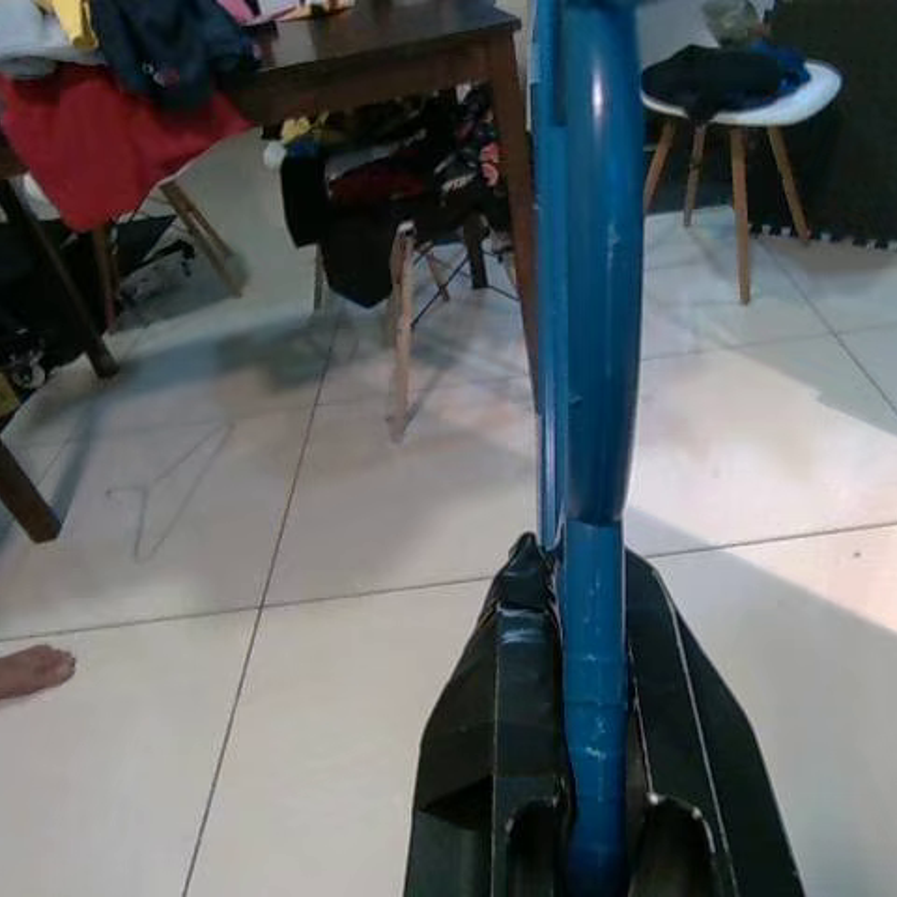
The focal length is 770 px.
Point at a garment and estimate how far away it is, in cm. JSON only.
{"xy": [169, 47], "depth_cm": 90.8}
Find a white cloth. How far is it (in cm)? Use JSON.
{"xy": [25, 42], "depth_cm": 89.5}
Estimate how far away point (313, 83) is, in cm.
102.4
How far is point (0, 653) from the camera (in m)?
1.20
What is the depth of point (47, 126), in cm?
96.0
